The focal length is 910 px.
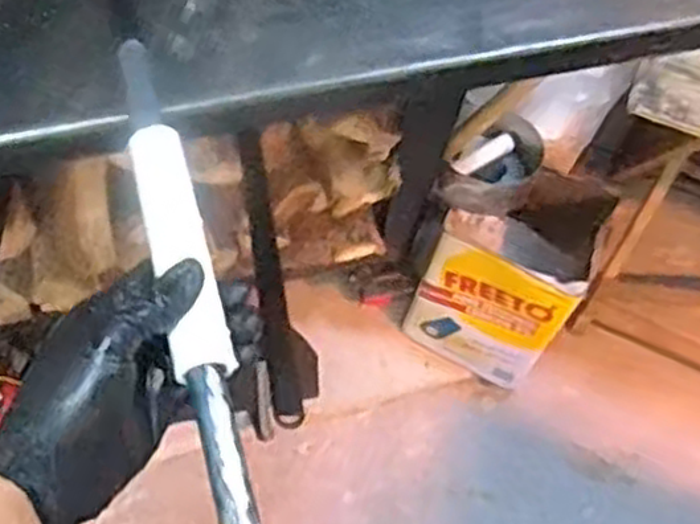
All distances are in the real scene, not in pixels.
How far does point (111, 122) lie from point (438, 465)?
1261 millimetres

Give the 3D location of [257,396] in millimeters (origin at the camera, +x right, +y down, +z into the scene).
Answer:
(-159, 221, 1561)

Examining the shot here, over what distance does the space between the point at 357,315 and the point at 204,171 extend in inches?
30.28

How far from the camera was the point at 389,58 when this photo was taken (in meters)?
0.631

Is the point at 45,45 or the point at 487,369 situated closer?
the point at 45,45

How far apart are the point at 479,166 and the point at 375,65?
0.912 m

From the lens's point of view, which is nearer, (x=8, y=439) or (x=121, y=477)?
(x=8, y=439)

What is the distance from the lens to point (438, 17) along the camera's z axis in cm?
65.7

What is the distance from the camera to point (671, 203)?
2.077m

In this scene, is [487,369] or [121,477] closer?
[121,477]

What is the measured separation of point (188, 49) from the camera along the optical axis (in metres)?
0.601

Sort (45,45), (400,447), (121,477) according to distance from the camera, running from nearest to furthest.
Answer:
(121,477), (45,45), (400,447)

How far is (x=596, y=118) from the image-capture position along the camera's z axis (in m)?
1.684

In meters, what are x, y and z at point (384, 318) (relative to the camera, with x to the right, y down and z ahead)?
(0.060, 0.103, 1.802)

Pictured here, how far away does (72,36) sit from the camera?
591mm

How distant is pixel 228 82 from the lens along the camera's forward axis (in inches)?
23.19

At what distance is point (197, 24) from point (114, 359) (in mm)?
277

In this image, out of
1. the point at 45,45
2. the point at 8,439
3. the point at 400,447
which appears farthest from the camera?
the point at 400,447

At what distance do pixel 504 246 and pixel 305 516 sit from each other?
60.6cm

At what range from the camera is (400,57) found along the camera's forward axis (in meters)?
0.635

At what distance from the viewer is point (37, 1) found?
60.4 cm

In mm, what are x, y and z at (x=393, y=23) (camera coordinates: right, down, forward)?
(31, -171, 647)

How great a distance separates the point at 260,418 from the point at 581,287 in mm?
556
